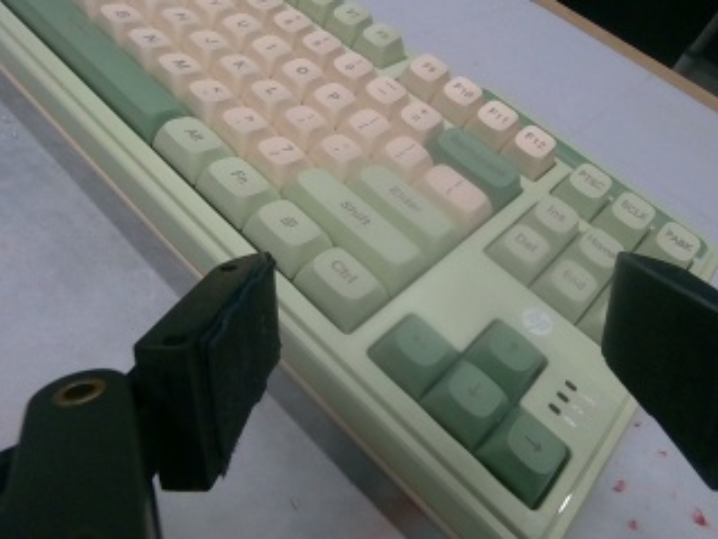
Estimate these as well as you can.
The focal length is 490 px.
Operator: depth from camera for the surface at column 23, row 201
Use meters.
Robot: 0.170 meters
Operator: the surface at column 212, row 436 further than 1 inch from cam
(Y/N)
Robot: Y
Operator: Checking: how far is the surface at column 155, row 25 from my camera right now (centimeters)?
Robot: 20.5 centimeters
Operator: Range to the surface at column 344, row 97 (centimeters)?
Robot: 19.0 centimeters
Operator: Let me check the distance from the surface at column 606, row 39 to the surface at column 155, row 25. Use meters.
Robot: 0.409 meters
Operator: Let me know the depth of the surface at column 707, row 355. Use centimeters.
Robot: 6.8 centimeters
